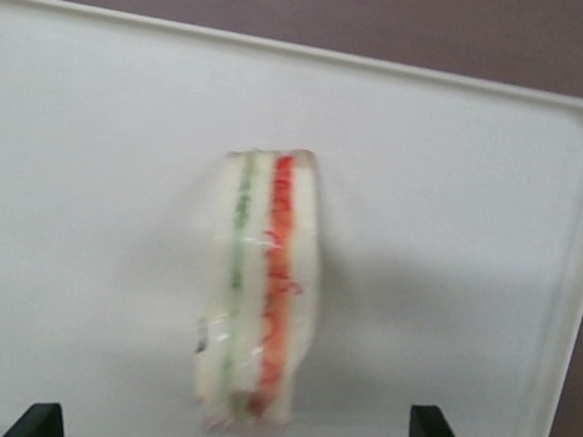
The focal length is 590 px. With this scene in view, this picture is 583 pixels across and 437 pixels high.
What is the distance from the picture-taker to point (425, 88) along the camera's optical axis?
322 millimetres

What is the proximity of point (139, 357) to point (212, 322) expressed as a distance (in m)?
0.086

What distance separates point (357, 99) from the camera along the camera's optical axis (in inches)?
12.66

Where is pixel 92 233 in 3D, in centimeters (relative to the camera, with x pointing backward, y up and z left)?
(-32.9, -0.9, 11.2)

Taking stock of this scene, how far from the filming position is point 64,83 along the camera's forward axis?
31.6 cm

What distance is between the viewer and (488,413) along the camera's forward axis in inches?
13.81

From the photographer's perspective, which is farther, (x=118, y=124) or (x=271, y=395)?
(x=118, y=124)

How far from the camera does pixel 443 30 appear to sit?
0.318 meters

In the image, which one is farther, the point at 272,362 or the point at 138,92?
the point at 138,92

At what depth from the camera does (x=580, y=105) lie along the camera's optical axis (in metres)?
0.323

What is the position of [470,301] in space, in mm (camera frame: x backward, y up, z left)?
(-340, -48, -104)

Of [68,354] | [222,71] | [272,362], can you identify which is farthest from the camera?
[68,354]

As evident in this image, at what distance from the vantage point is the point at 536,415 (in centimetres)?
35.1

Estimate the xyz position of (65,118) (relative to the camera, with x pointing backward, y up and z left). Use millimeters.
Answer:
(-319, 54, 124)

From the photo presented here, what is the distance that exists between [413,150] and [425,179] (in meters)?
0.018

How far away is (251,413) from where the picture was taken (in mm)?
275

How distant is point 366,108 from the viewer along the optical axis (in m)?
0.322

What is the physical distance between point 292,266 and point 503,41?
171 millimetres

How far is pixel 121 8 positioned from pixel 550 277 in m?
0.283

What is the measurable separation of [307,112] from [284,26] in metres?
0.047

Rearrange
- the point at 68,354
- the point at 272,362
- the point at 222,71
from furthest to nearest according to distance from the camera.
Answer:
1. the point at 68,354
2. the point at 222,71
3. the point at 272,362

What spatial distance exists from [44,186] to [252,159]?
0.120m

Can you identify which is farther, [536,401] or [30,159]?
[536,401]
